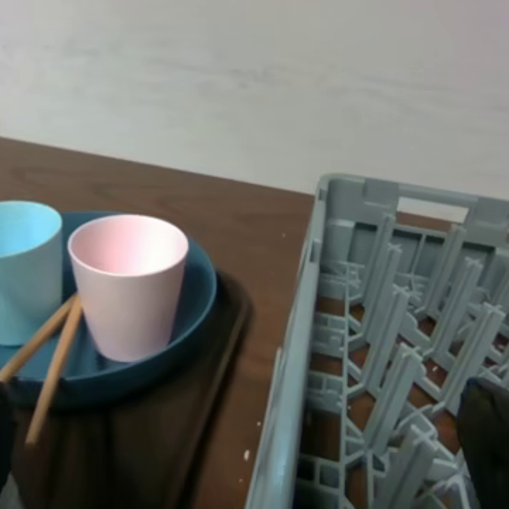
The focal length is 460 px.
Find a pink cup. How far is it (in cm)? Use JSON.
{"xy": [126, 248], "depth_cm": 32.4}
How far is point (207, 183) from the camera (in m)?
0.609
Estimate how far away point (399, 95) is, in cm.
51.7
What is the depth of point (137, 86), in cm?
59.9
